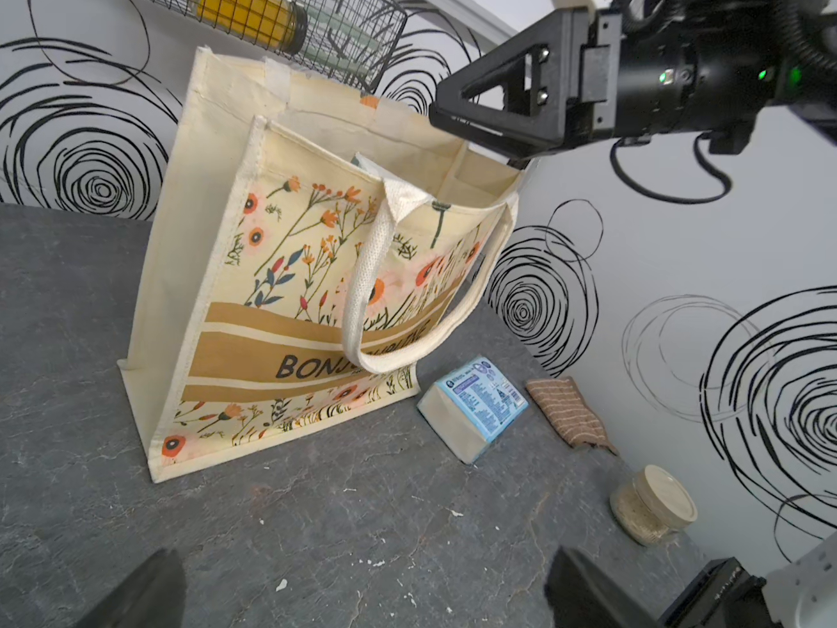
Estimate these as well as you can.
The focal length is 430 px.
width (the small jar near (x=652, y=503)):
9.9 centimetres
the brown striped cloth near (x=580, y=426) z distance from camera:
71.3 centimetres
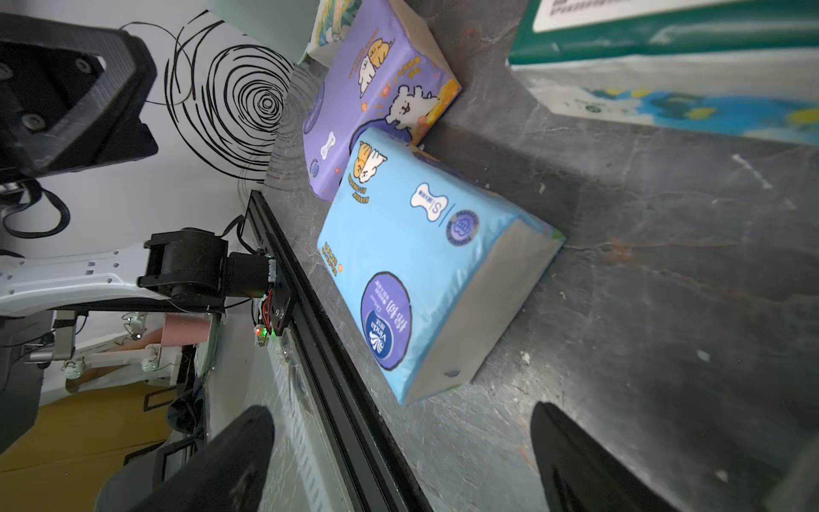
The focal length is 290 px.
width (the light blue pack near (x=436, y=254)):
9.0 centimetres
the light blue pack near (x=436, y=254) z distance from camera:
12.6 centimetres
